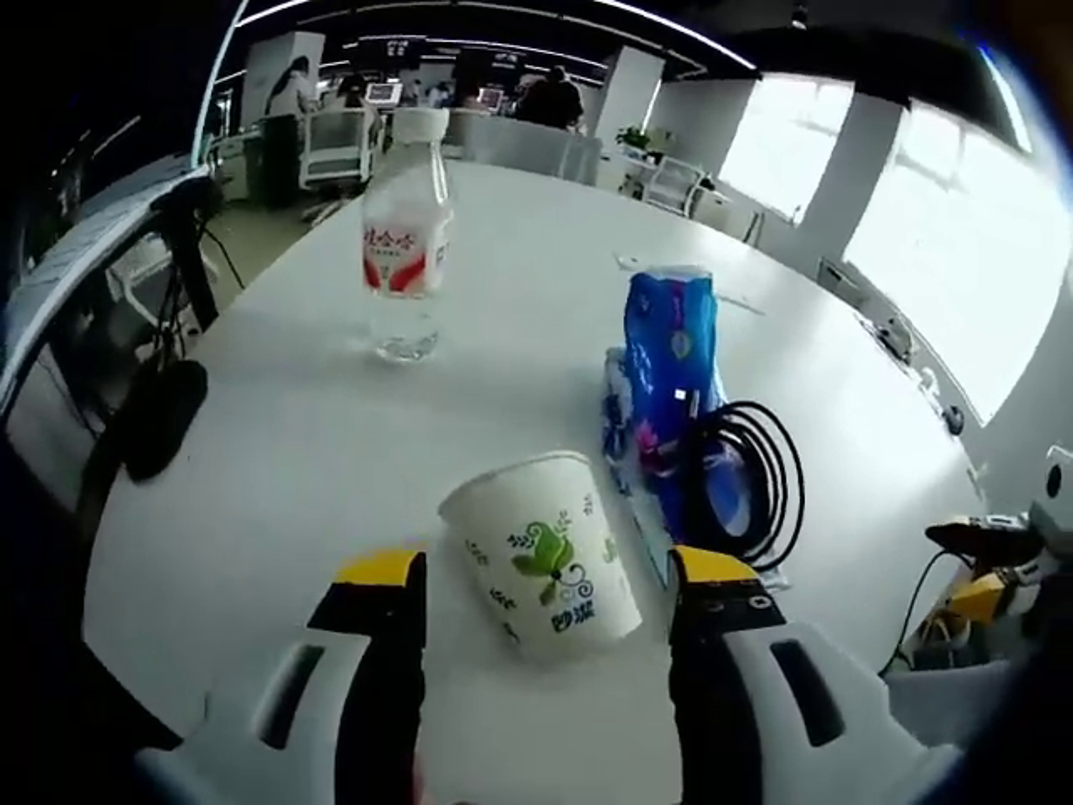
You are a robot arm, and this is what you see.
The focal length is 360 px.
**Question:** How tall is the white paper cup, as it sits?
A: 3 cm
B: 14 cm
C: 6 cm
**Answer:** C

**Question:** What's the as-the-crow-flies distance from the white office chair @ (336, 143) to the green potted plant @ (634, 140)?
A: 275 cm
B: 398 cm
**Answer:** A

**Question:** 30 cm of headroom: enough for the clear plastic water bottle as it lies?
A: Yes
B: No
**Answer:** A

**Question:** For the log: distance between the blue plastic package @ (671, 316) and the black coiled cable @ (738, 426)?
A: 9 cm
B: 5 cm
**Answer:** A

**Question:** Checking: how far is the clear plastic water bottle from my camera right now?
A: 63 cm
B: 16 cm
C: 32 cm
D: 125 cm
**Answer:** B

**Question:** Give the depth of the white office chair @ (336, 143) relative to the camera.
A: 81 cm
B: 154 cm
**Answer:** B

